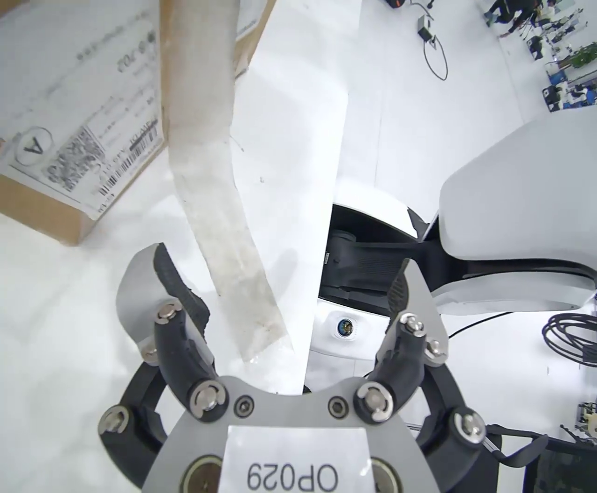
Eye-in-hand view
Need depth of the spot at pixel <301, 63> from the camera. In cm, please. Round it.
28 centimetres from the camera.
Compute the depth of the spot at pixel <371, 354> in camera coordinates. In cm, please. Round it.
68 centimetres, roughly.
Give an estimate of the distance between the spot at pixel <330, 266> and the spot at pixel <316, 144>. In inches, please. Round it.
Estimated: 22 inches.
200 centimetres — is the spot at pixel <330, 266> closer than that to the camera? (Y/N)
Y
